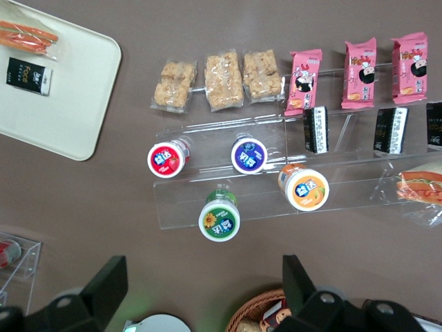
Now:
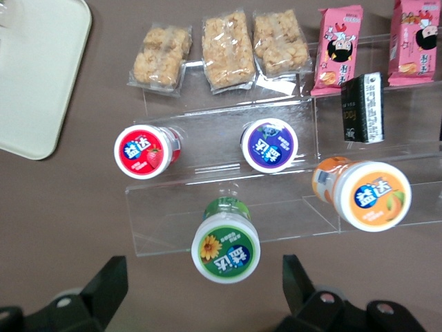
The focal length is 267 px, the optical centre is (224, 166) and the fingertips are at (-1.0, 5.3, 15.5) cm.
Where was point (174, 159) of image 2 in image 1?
[185, 163]
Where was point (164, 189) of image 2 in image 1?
[179, 184]
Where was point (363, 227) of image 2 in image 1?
[301, 208]
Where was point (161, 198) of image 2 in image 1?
[178, 190]
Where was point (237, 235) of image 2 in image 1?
[225, 212]
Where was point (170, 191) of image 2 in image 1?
[184, 185]
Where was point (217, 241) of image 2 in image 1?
[214, 216]
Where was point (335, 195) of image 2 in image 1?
[285, 189]
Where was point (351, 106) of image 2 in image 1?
[307, 127]
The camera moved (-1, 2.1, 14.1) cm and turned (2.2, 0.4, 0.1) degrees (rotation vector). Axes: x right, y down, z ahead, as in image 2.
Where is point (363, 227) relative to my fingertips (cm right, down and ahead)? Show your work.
Same point in image 1: (301, 208)
Lens distortion: small
With the camera's turn undone = (301, 208) rotated by (-2.2, -0.4, -0.1) degrees = (300, 218)
Disparity in x = 300 - 363 = -63 px
Pixels from centre = 300 - 224 = 76 px
Depth = (focal length * move right - pixels from centre * move ahead) / disparity = (267 * (-1) - 76 * 14.1) / (-63) = (-267 - 1071.6) / (-63) = -1338.6 / (-63) = 21.2 cm
Right of the camera ≈ 11.1 cm
Down from the camera ≈ 5.0 cm
From the fingertips = (right, down, depth) - fingertips = (11.1, 5.0, 21.2) - (-1.0, 5.3, 15.5) = (12.1, -0.3, 5.7) cm
Between the fingers? no
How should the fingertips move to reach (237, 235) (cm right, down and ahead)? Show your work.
Same point in image 1: (225, 212)
Lens distortion: small, but there's too little parallax to triangulate reliably
Estimated depth ≈ 20.7 cm
Right of the camera = (x - centre x) * depth / focal length = (237 - 224) * 20.7 / 267 = 1.0 cm
Down from the camera = (y - centre y) * depth / focal length = (235 - 166) * 20.7 / 267 = 5.3 cm
From the fingertips = (right, down, depth) - fingertips = (1.0, 5.3, 20.7) - (-1.0, 5.3, 15.5) = (2.0, 0.0, 5.2) cm
Between the fingers? no
